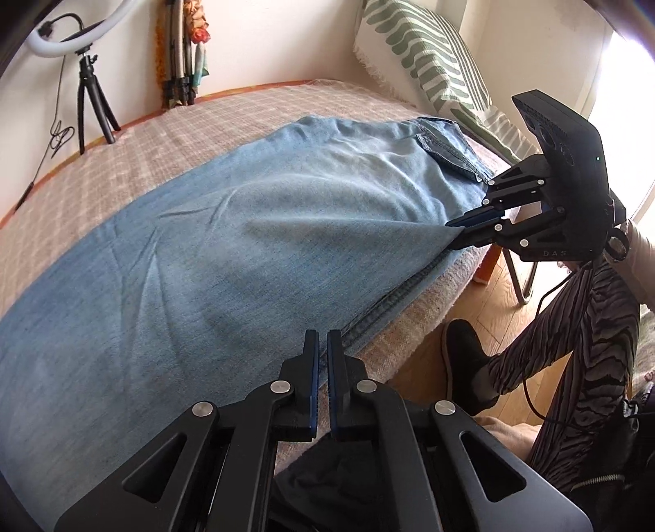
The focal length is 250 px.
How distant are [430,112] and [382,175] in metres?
0.498

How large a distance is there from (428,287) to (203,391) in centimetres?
16.8

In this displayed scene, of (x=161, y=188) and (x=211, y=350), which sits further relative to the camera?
(x=161, y=188)

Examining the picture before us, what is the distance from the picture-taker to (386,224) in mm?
187

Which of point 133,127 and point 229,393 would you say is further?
point 133,127

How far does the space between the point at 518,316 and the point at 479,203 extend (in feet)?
2.187

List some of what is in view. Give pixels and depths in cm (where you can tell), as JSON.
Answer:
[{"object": "green-striped pillow", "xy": [426, 61]}, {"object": "pink checked cover", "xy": [172, 135], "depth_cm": 30.1}]

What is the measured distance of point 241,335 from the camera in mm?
136

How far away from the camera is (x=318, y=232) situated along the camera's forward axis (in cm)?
18.1

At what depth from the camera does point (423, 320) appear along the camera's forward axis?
0.172 metres

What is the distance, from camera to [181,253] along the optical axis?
6.52 inches

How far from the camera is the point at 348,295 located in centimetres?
16.0

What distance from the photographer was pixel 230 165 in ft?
0.786

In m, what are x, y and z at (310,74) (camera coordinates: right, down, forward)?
(-0.040, -0.587, 0.576)

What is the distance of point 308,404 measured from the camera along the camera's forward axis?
0.234ft

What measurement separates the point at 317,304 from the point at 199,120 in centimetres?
39.6

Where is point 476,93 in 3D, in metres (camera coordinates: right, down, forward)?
(0.567, -0.670, 0.630)

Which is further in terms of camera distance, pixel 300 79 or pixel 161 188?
pixel 300 79
